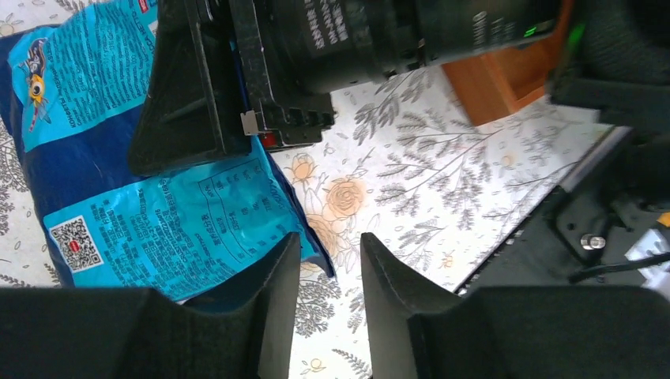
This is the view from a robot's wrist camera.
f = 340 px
Question: Looking down the gripper's axis, how far ahead of the tips is the blue bag at (166,232) in inches?
Answer: 0.7 inches

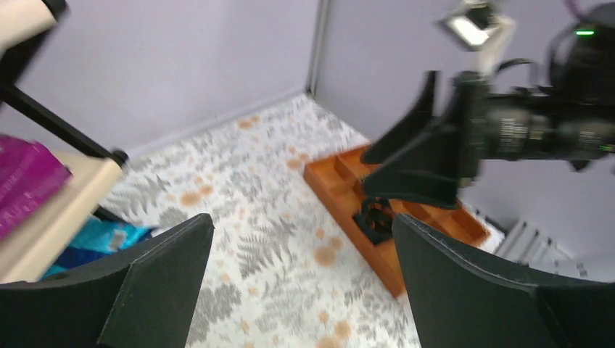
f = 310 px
Question: Looking down the gripper's axis, how far ahead of the tips is the magenta bag at (35,175)?
Options: 5.1 inches | 2.6 inches
Answer: 5.1 inches

